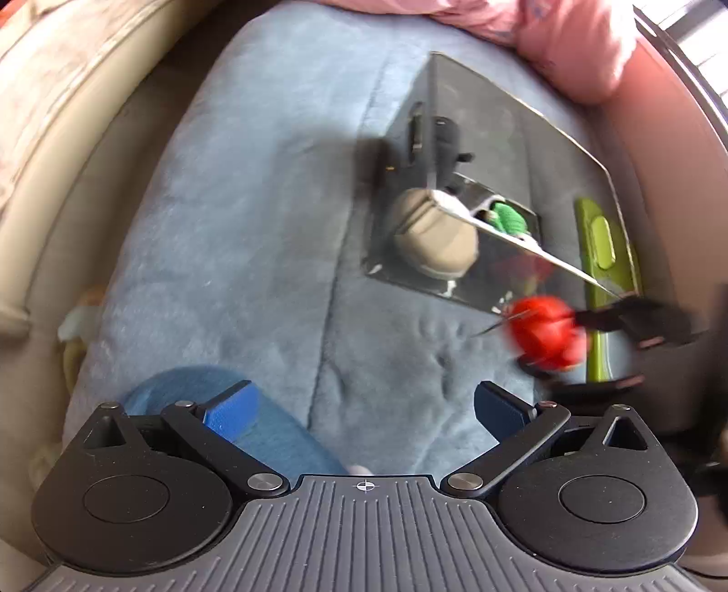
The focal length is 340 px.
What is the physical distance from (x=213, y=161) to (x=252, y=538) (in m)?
0.343

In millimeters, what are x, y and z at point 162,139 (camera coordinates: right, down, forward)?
(-449, -358, 601)

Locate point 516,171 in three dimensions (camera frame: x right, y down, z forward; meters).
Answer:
(0.219, -0.184, 0.429)

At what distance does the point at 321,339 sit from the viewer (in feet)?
1.023

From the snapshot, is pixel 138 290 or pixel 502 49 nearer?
pixel 138 290

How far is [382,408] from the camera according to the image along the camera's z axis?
1.044 ft

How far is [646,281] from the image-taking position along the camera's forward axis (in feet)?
1.644

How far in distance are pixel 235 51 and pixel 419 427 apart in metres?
0.525

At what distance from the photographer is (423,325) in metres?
0.360

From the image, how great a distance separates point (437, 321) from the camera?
1.209 ft

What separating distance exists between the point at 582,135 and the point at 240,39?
80.3 centimetres

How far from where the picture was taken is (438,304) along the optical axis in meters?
0.374

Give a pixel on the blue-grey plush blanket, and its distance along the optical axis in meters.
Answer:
(255,218), 0.308 meters

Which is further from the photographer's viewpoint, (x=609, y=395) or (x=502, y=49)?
(x=502, y=49)

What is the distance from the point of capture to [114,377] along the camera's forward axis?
22.2 cm

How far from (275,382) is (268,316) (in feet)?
0.190

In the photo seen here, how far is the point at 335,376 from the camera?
30.8cm

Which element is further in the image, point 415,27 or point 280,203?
point 415,27
